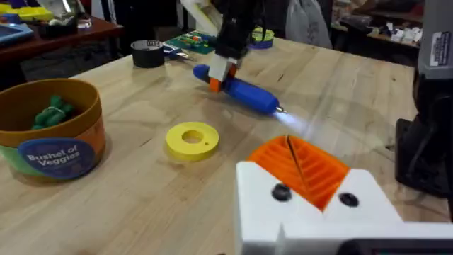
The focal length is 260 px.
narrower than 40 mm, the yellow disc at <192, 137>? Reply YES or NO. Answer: NO
